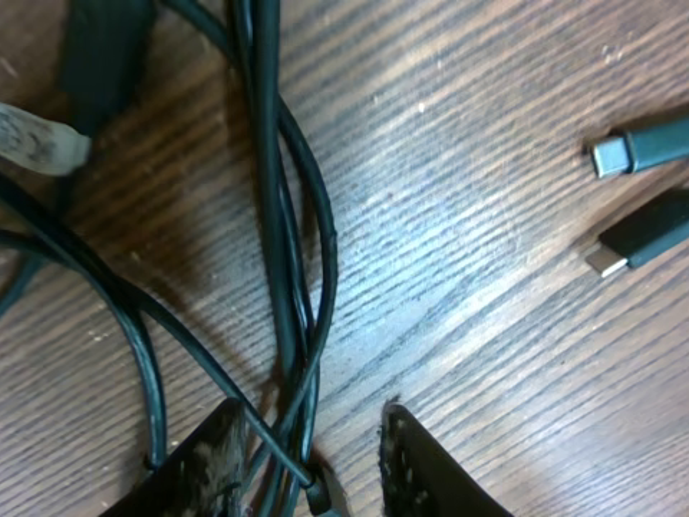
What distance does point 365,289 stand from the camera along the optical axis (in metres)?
0.12

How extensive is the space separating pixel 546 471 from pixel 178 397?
0.14 metres

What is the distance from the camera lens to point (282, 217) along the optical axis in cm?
10.2

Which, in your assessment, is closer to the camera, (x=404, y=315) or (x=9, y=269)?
(x=9, y=269)

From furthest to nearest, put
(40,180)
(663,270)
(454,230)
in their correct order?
(663,270)
(454,230)
(40,180)

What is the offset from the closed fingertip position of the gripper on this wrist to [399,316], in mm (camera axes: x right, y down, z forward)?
(21, -18, 32)

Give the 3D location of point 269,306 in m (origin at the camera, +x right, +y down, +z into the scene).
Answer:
(-0.019, 0.012, 0.116)

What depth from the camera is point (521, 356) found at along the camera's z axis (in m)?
0.14

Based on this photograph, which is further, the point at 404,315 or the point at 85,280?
the point at 404,315

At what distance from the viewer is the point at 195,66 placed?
0.285 feet

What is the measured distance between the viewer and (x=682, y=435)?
184 millimetres

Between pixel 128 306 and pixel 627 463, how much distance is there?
0.19 meters

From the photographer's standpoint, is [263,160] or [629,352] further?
[629,352]

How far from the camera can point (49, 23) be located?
7.8 centimetres

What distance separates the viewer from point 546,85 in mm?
104

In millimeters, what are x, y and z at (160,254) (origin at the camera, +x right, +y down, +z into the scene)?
(-42, -1, 103)

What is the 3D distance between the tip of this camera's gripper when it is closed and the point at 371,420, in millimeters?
53

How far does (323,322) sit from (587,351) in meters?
0.09

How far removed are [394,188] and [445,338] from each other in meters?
0.05

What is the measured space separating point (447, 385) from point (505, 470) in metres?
0.05

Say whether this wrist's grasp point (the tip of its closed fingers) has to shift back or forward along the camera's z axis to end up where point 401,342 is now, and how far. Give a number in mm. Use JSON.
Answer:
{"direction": "forward", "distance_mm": 36}

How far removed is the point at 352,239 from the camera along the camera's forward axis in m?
0.11

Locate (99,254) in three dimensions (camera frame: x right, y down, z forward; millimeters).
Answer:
(-54, -1, 100)

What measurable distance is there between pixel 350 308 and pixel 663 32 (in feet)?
0.31

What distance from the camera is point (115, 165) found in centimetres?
9.2

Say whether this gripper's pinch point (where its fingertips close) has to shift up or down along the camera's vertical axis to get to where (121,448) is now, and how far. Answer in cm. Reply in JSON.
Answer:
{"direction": "down", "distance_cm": 2.0}

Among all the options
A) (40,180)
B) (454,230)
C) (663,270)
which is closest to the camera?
(40,180)
